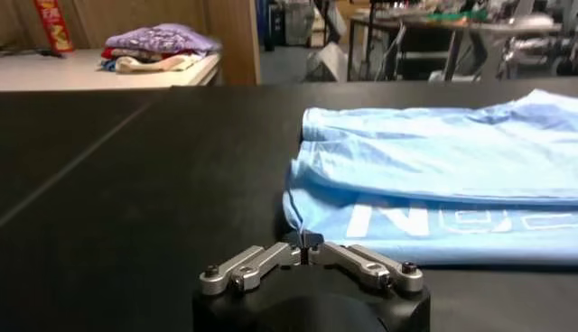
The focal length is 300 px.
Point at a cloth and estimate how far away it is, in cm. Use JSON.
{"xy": [167, 38], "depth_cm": 76.9}
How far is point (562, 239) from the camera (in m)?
0.241
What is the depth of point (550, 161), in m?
0.309
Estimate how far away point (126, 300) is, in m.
0.184
